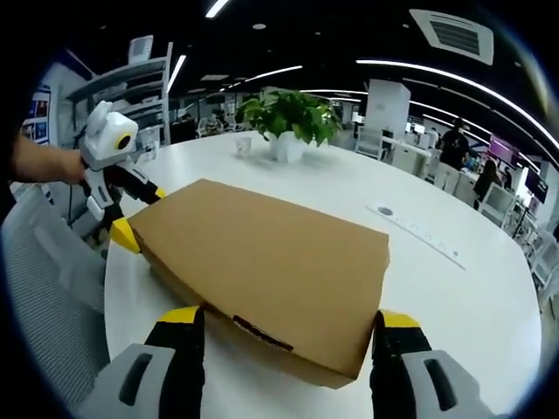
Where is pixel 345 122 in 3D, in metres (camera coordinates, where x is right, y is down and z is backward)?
(1.882, -3.326, -5.139)

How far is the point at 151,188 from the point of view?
22.6 centimetres

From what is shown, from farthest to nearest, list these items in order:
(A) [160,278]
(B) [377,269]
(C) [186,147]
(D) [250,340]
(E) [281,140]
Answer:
(C) [186,147]
(E) [281,140]
(A) [160,278]
(B) [377,269]
(D) [250,340]

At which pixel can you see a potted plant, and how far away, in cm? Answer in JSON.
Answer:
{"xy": [289, 122], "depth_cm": 56.3}

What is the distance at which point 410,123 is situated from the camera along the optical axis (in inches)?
175.18

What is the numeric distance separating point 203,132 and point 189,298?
18.402ft

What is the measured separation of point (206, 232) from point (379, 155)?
3242 mm

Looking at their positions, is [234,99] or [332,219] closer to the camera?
[332,219]

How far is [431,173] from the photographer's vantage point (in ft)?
6.99

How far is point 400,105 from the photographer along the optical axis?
363.8cm

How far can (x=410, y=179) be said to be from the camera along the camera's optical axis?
71.0cm

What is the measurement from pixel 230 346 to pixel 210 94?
7.06 metres

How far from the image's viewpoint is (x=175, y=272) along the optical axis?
119 millimetres

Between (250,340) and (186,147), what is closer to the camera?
(250,340)

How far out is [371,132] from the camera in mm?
2669

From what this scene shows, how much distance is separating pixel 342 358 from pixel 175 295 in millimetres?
218

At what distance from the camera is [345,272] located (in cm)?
12.8

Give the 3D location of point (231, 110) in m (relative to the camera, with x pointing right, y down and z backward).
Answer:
(-1.942, -4.005, -5.351)

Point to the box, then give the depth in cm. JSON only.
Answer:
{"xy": [262, 262], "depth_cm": 13.4}
